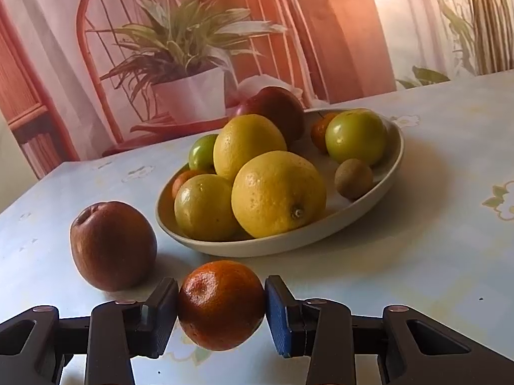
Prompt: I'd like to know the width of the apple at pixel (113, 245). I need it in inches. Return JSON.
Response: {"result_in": 2}

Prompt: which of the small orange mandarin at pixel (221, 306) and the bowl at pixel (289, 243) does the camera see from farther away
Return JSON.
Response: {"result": "bowl"}

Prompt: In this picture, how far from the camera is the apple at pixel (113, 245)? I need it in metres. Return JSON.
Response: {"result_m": 0.23}

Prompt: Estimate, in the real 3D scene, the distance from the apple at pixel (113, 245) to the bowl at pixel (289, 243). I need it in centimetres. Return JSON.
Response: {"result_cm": 11}

